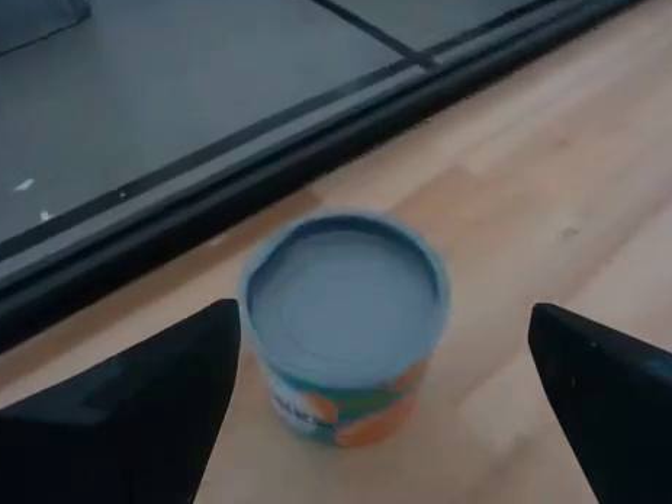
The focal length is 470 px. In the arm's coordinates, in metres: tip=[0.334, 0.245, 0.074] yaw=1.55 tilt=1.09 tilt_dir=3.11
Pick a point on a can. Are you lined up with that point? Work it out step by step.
Can: pixel (344, 283)
Going straight down, the gripper lands at: (388, 387)
Offset right in the image ≈ -0.013 m
Offset up in the image ≈ 0.033 m
Image right, in the arm's axes = (cos(yaw), sin(yaw)) = (cos(1.55), sin(1.55)) = (0.021, 1.000)
Image up, in the arm's axes = (-sin(yaw), cos(yaw)) = (-1.000, 0.021)
Move = offset right * image right + offset up * image up = -0.013 * (0.021, 1.000) + 0.033 * (-1.000, 0.021) = (-0.033, -0.012) m
Target = tip + move = (0.334, 0.245) + (-0.033, -0.012) = (0.301, 0.233) m
Distance to move = sqrt((-0.033)^2 + (-0.012)^2) = 0.035 m
Lined up (within 0.02 m)? 0.035 >= 0.02, so no
